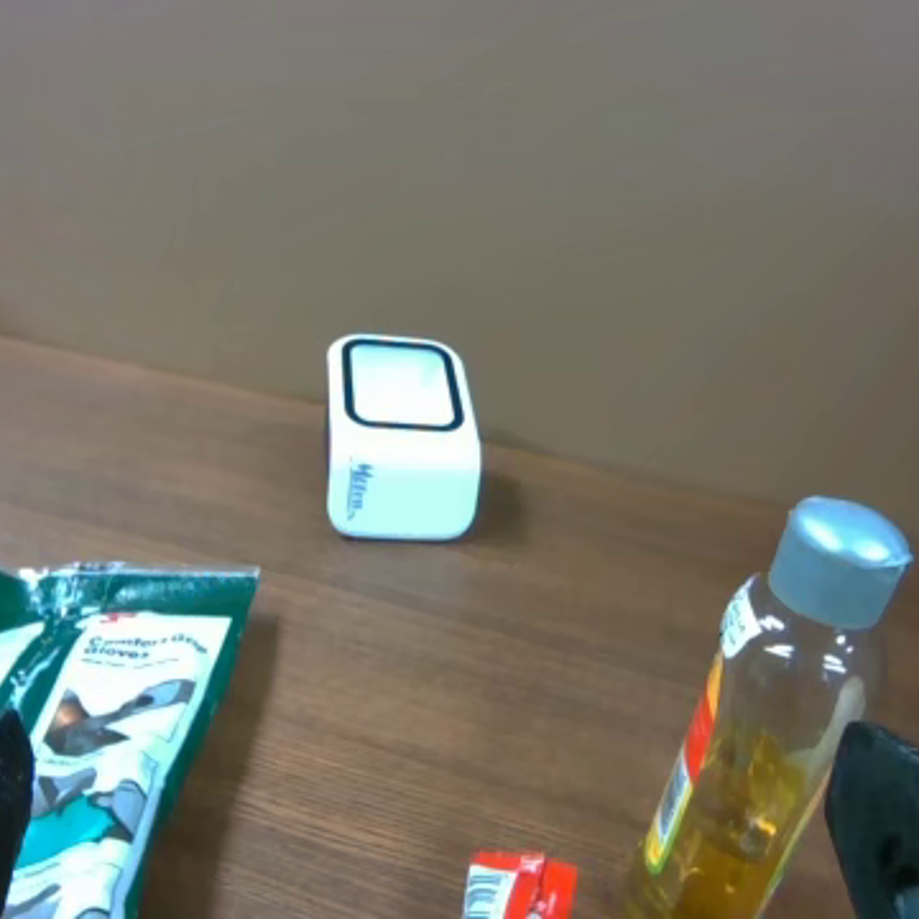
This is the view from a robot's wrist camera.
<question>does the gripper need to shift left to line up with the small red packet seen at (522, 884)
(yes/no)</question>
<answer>No.</answer>
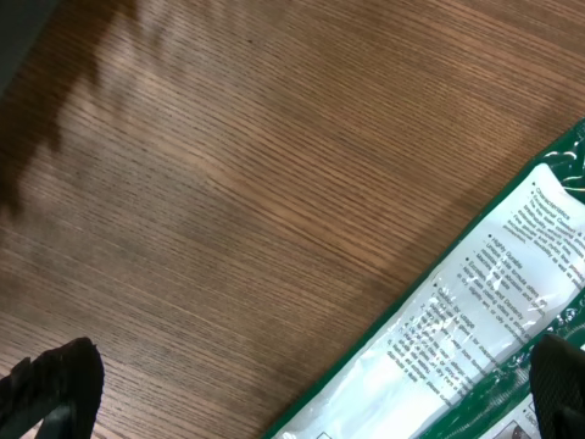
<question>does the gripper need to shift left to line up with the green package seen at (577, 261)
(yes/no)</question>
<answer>No.</answer>
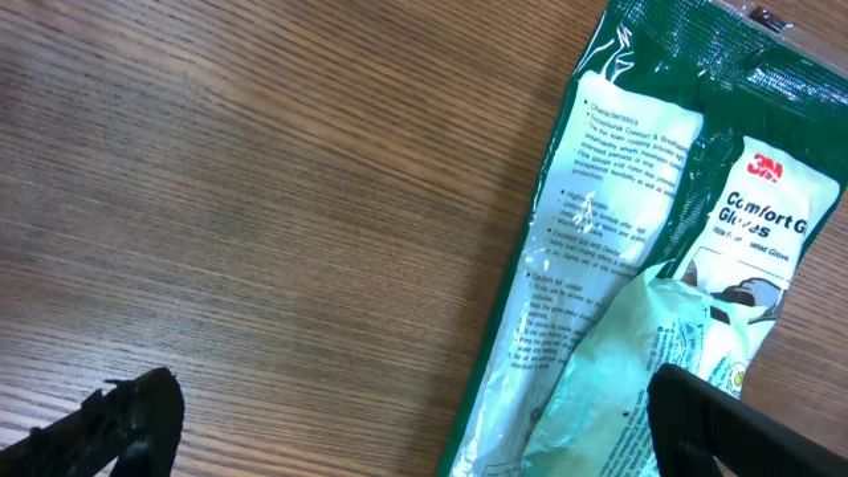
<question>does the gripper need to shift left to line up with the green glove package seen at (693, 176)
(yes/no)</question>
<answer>No.</answer>
